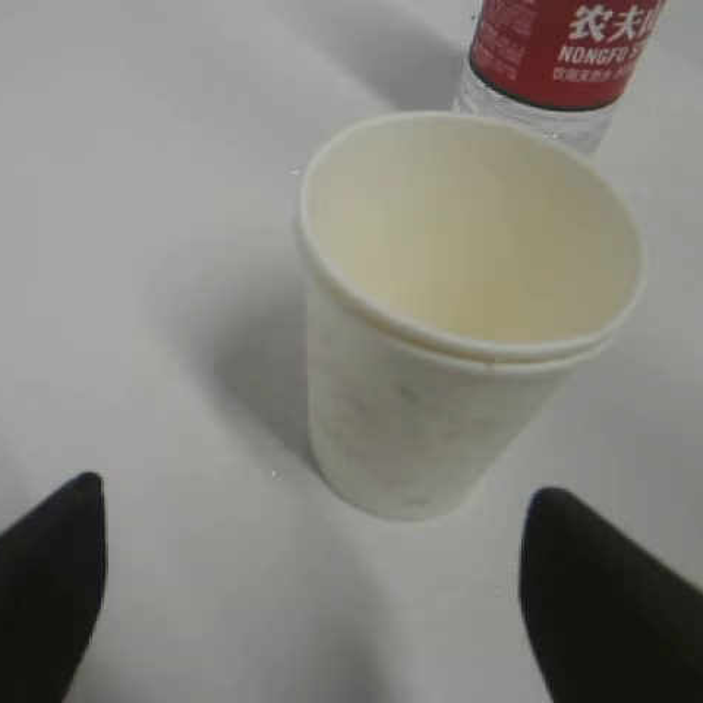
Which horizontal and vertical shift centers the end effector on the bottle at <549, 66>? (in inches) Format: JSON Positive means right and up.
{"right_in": 3.4, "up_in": 2.6}

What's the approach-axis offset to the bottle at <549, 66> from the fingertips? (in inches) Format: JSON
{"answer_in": 7.3}

